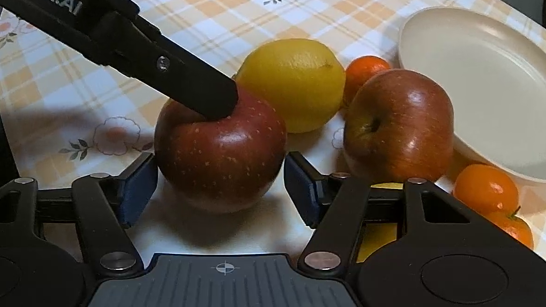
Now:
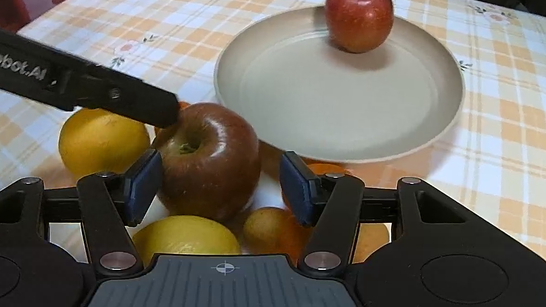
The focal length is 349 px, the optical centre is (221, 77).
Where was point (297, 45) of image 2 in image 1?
[457, 43]
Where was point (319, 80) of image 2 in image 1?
[476, 84]
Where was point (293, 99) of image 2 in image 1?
[455, 95]
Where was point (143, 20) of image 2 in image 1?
out of view
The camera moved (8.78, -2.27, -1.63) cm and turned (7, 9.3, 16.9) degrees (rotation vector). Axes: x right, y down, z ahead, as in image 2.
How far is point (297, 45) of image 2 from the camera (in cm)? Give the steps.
Match in image 1: (457, 43)
Lens distortion: too large to triangulate
Depth by eye ≈ 32.0 cm
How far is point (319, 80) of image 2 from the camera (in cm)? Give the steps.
Match in image 1: (476, 84)
Lens distortion: too large to triangulate
Depth by eye ≈ 27.9 cm
